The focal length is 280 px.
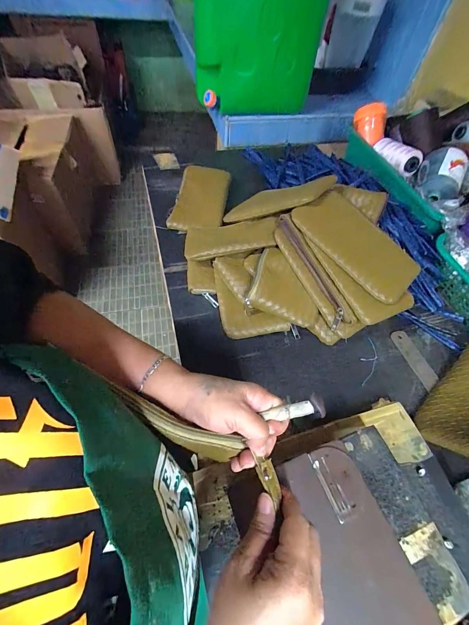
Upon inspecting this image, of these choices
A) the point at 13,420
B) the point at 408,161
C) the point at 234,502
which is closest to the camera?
the point at 13,420

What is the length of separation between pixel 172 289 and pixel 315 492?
1.209ft

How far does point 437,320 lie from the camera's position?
50.0cm

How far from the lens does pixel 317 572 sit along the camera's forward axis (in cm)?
18.8

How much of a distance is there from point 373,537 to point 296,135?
1055 millimetres

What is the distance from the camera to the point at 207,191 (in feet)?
2.047

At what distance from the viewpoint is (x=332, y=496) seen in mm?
276

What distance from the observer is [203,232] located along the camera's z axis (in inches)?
21.14

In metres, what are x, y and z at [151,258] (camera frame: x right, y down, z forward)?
(-0.492, -0.318, 1.650)

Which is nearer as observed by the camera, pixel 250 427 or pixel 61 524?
pixel 61 524

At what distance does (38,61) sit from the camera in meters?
1.589

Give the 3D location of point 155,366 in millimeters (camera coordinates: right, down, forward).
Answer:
(-71, 49, 251)

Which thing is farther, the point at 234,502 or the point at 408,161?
the point at 408,161

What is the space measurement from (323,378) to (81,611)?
362 mm

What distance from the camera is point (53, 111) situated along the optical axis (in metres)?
1.594

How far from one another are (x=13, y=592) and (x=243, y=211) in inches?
21.27

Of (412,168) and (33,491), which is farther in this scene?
(412,168)

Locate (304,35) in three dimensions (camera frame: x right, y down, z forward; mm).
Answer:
(184, -722, 725)

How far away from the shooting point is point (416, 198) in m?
0.564

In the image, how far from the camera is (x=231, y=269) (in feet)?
1.543

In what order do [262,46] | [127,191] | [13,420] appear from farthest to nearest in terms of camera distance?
[127,191] → [262,46] → [13,420]

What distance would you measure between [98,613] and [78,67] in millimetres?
2466

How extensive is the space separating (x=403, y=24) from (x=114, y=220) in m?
1.522
